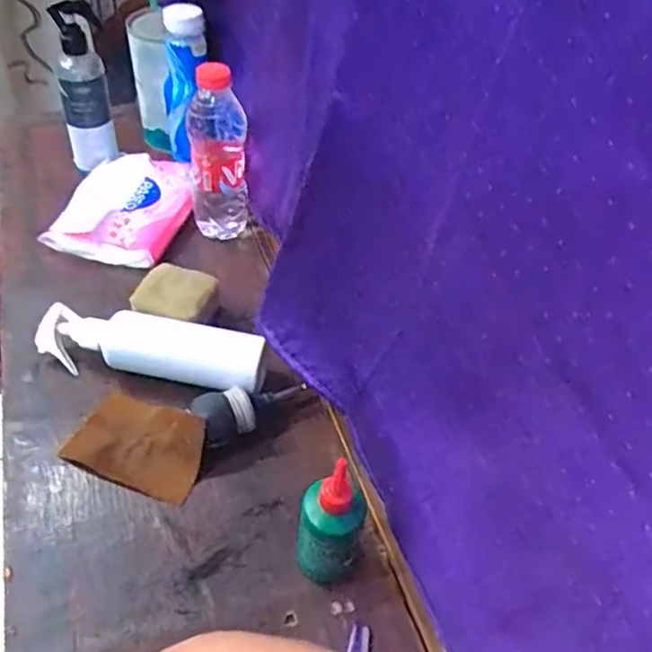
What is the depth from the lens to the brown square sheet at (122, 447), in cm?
50.8
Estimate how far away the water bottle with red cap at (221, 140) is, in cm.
65.4
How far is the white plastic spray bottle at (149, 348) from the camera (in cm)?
55.9
